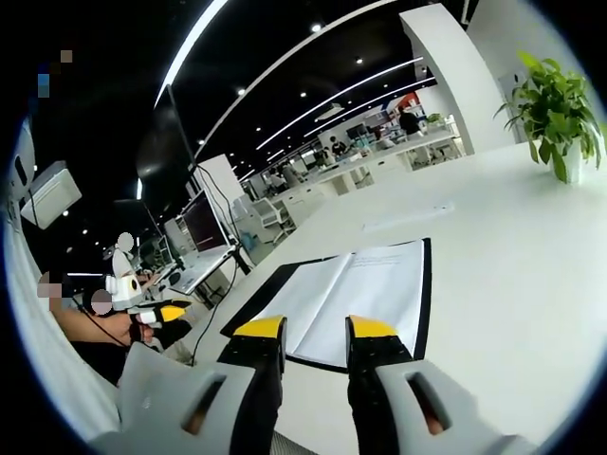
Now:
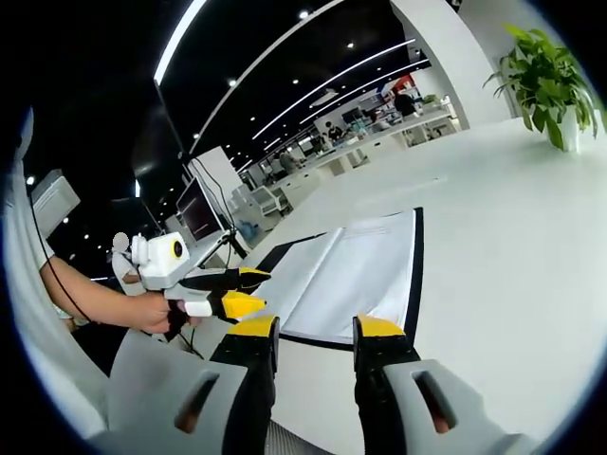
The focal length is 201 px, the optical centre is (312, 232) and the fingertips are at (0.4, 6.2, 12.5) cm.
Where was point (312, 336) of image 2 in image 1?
[323, 361]
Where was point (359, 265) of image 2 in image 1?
[371, 295]
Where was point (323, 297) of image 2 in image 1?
[335, 324]
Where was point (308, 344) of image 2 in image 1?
[318, 368]
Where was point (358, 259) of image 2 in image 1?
[370, 288]
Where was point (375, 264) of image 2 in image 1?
[385, 295]
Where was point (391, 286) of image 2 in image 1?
[401, 317]
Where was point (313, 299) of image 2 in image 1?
[324, 325]
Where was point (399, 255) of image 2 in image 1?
[409, 287]
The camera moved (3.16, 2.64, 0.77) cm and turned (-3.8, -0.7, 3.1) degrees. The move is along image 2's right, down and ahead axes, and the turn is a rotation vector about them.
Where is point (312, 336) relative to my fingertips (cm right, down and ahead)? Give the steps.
Same point in image 1: (323, 361)
Lens distortion: too large to triangulate
Estimated depth ≈ 24.7 cm
Right of the camera ≈ 0.1 cm
Down from the camera ≈ 14.3 cm
From the fingertips = (right, down, depth) - fingertips = (0.1, 14.3, 24.7) - (0.4, 6.2, 12.5) = (-0.3, 8.1, 12.2) cm
Is that point where the fingertips would close? no
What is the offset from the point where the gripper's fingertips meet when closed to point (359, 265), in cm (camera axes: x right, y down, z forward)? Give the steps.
Same point in image 1: (371, 295)
Lens distortion: too large to triangulate
Estimated depth ≈ 32.6 cm
Right of the camera ≈ 8.0 cm
Down from the camera ≈ 5.7 cm
From the fingertips = (right, down, depth) - fingertips = (8.0, 5.7, 32.6) - (0.4, 6.2, 12.5) = (7.6, -0.5, 20.1) cm
Is that point where the fingertips would close? no
